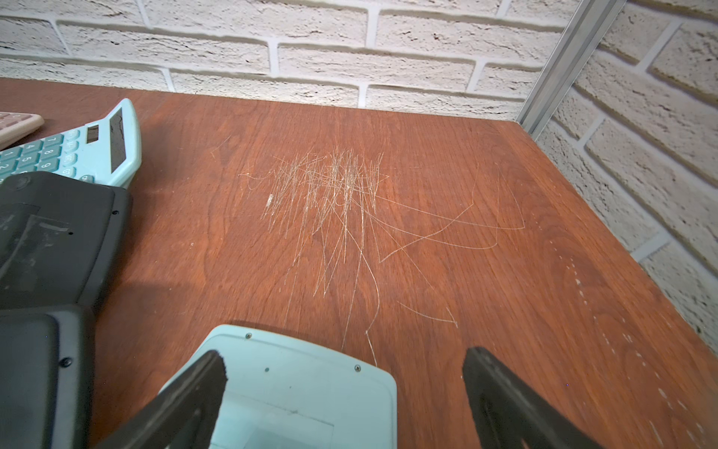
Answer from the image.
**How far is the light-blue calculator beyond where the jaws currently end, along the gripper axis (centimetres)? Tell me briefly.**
Something like 16.7 cm.

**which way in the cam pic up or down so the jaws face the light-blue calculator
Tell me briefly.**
Up in the wrist-cam view.

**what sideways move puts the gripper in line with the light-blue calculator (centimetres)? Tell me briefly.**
23.4 cm left to line up with the light-blue calculator.

